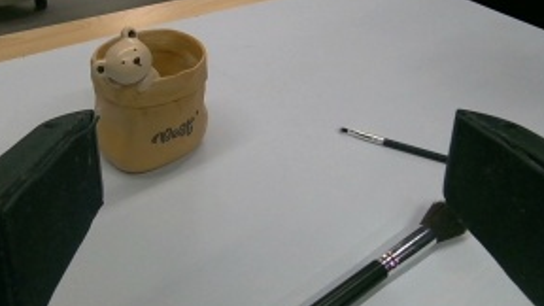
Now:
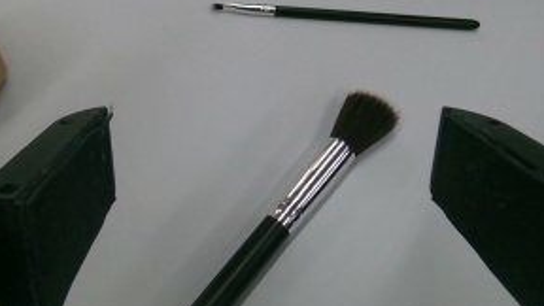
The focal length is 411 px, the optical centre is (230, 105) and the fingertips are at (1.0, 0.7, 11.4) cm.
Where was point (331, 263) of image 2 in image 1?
[415, 305]
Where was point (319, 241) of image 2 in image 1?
[406, 291]
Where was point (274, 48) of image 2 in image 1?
[381, 164]
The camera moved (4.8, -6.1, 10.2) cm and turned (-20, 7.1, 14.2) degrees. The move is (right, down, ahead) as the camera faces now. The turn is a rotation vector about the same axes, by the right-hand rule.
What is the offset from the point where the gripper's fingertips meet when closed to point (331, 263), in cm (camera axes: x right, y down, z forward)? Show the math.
Same point in image 1: (415, 305)
Lens distortion: small
With the camera's turn undone = (415, 305) rotated by (20, -7.1, -14.2) degrees = (366, 106)
Parallax in y = 106 - 263 = -157 px
Pixels from centre = 106 - 105 = 1 px
Depth = (focal length · move down - pixels from centre · move ahead) / parallax = (411 · (-6.1) - 1 · 10.2) / (-157) = (-2507.1 - 10.2) / (-157) = -2517.3 / (-157) = 16.0 cm
Right of the camera = (x - centre x) · depth / focal length = (331 - 230) · 16.0 / 411 = 3.9 cm
Down from the camera = (y - centre y) · depth / focal length = (263 - 105) · 16.0 / 411 = 6.2 cm
Offset = (right, down, depth) - fingertips = (3.9, 6.2, 16.0) - (1.0, 0.7, 11.4) = (2.9, 5.5, 4.6) cm
Would closing now pinch that exact spot? no
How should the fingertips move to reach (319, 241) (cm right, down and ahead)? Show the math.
Same point in image 1: (406, 291)
Lens distortion: small
With the camera's turn undone = (406, 291) rotated by (20, -7.1, -14.2) degrees = (357, 97)
Parallax in y = 97 - 241 = -144 px
Pixels from centre = 97 - 105 = -8 px
Depth = (focal length · move down - pixels from centre · move ahead) / parallax = (411 · (-6.1) - (-8) · 10.2) / (-144) = (-2507.1 - (-81.6)) / (-144) = -2425.5 / (-144) = 16.8 cm
Right of the camera = (x - centre x) · depth / focal length = (319 - 230) · 16.8 / 411 = 3.6 cm
Down from the camera = (y - centre y) · depth / focal length = (241 - 105) · 16.8 / 411 = 5.6 cm
Offset = (right, down, depth) - fingertips = (3.6, 5.6, 16.8) - (1.0, 0.7, 11.4) = (2.6, 4.9, 5.4) cm
Would closing now pinch that exact spot? no
